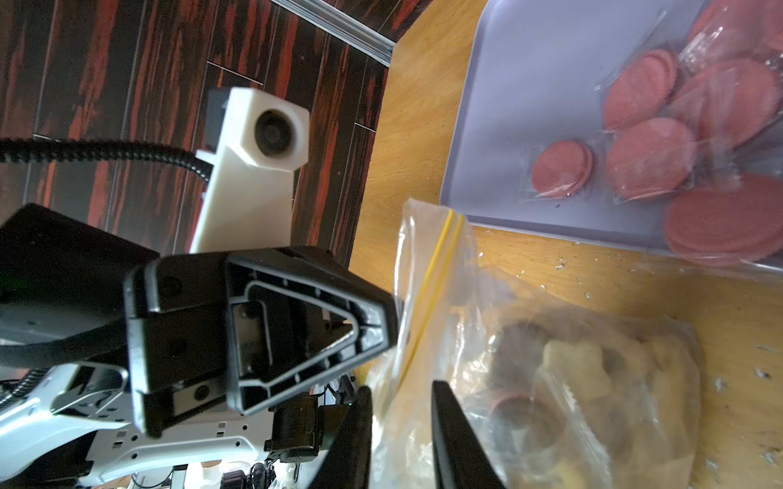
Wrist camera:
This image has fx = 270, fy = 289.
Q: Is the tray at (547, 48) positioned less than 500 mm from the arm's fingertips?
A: Yes
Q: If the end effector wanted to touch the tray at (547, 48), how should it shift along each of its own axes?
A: 143 mm to the right, 126 mm up, 251 mm forward
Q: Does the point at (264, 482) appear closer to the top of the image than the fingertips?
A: No
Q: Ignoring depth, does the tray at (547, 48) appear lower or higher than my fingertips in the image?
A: Higher
